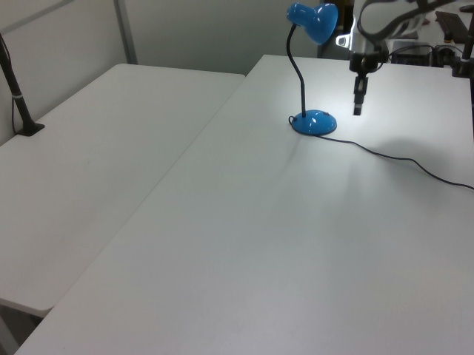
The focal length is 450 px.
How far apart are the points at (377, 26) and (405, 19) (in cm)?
6.1
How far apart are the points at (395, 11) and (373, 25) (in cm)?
5.5
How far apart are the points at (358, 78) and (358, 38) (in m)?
0.104
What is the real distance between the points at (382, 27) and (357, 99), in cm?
25.7
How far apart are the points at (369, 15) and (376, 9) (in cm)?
1.8
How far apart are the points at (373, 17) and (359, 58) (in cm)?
17.5
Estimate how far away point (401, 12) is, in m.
0.983
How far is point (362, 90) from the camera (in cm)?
119.7
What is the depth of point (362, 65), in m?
1.190
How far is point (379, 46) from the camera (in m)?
1.166
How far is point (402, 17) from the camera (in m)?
0.987
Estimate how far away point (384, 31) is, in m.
1.023
